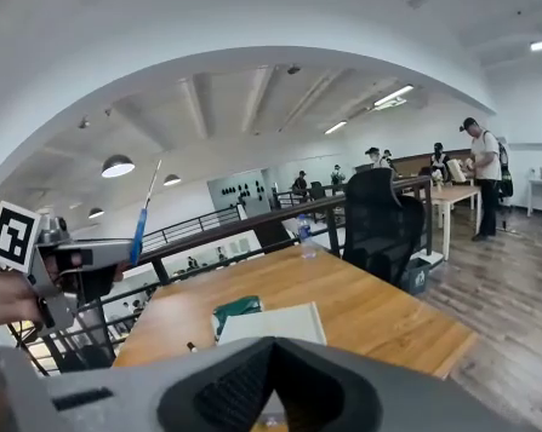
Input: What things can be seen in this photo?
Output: There is a wooden table with a clear bottle, a green packet and a pale flat item on it, along with a black office chair, a railing, hanging lamps, several people, and a gripper holding a thin tool with a blue handle.
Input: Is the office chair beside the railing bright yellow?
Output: No, the office chair is black.
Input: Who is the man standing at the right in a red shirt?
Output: His shirt is white, not red; I can't tell who he is.
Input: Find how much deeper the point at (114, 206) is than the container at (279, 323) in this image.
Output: 4.78 m.
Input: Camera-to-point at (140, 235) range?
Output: 0.22 m.
